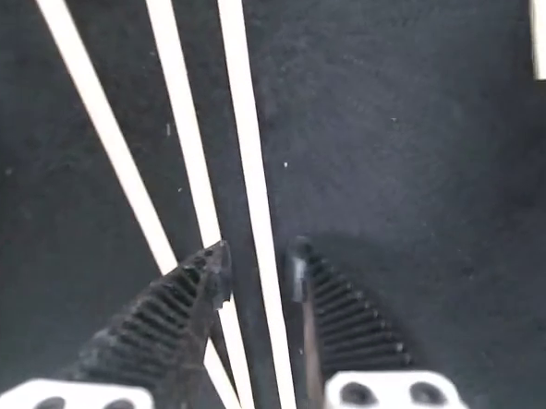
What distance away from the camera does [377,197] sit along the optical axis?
0.132 metres

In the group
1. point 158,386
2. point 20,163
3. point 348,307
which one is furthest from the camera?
point 20,163

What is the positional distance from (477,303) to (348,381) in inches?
3.55

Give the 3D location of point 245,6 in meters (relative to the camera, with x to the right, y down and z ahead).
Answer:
(-0.007, -0.051, 0.109)

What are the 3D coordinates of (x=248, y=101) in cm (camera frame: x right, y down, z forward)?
(-0.7, -2.9, 11.9)

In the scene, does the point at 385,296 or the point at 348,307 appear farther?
the point at 385,296

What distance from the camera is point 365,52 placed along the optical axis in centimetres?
11.4

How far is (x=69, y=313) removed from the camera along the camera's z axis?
14.7 cm

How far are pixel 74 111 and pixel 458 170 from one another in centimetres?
11.5

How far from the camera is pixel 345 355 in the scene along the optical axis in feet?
0.288

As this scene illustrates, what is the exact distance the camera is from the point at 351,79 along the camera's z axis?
4.61 inches

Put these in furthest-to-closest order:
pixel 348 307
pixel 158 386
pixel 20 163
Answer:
pixel 20 163
pixel 348 307
pixel 158 386

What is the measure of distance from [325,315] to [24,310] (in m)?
0.111

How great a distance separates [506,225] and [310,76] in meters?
0.080

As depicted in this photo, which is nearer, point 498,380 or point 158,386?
point 158,386

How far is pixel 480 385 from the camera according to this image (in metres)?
0.164

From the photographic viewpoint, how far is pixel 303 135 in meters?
0.123

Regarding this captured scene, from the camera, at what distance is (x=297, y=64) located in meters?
0.115

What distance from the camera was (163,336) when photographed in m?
0.092

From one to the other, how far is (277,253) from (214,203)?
27mm

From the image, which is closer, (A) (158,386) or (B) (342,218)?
(A) (158,386)

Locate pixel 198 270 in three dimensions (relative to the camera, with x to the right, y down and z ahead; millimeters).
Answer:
(-20, 18, 114)

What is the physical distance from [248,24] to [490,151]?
0.260ft
